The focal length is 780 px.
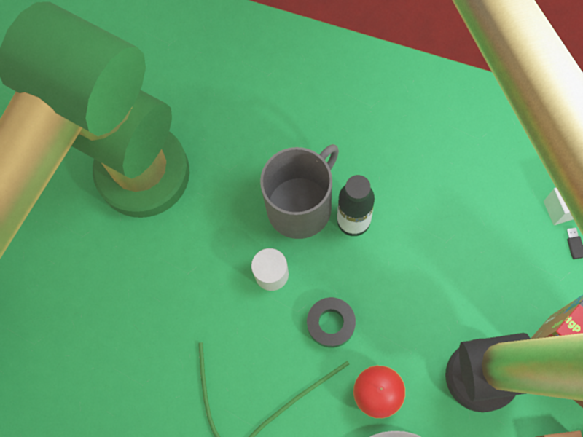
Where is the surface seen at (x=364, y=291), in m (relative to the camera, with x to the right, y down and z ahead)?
(0.095, 0.096, 1.033)

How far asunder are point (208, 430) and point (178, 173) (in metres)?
0.337

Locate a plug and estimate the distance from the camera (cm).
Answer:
[575, 244], 103.1 cm

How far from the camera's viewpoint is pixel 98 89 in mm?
747

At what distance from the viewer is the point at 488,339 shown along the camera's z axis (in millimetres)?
883

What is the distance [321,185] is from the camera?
3.499 ft

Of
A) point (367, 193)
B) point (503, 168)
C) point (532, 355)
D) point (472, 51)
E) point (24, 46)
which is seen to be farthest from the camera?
point (472, 51)

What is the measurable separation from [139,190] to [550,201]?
0.545m

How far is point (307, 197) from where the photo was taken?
1071 mm

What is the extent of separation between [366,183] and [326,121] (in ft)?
0.667

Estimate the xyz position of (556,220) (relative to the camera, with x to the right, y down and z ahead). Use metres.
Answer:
(0.349, 0.002, 1.034)

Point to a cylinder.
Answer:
(270,269)

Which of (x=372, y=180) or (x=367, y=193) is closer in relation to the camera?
(x=367, y=193)

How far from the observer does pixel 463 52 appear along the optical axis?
81.11 inches

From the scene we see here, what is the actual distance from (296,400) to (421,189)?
13.03 inches

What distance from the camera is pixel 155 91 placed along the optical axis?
113.2cm

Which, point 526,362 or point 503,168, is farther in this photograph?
point 503,168

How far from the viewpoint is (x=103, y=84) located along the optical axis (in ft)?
2.464

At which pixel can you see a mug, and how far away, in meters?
[299,190], 1.074 meters

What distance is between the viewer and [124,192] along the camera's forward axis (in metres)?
1.050

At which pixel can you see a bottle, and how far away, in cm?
[355, 206], 95.1 cm
